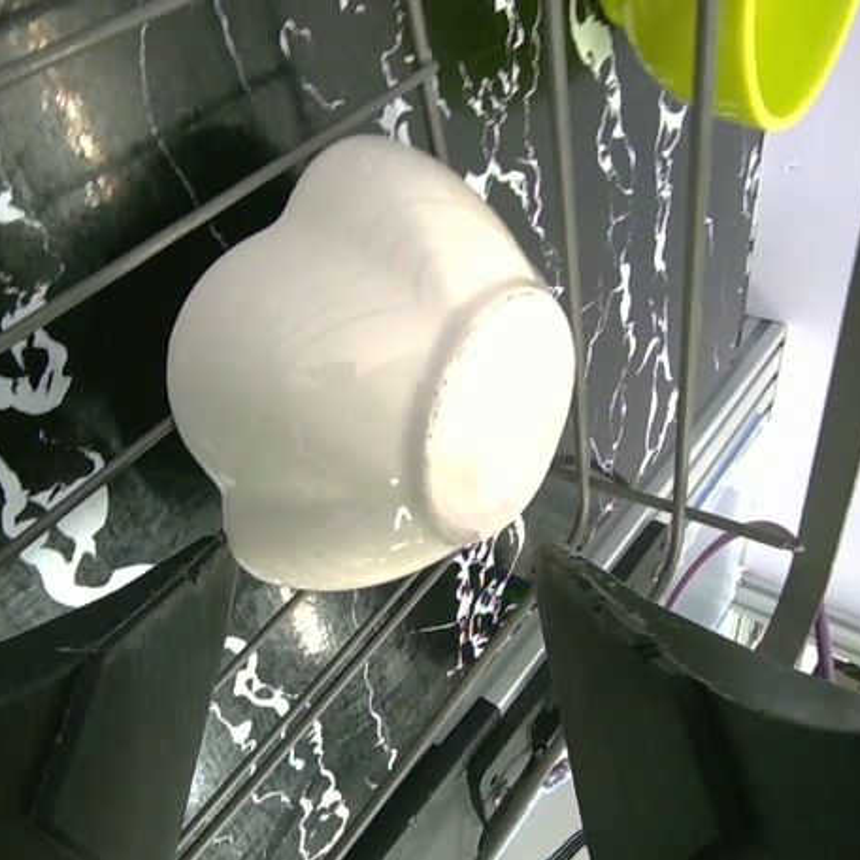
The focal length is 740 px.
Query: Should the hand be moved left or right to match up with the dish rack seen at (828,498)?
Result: right
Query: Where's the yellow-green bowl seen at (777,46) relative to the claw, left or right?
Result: right
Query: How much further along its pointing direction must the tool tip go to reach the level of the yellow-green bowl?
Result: approximately 18.2 centimeters
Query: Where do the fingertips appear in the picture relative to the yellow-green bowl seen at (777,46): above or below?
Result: below
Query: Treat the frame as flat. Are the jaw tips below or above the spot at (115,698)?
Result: above
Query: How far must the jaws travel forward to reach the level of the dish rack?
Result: approximately 3.3 centimeters
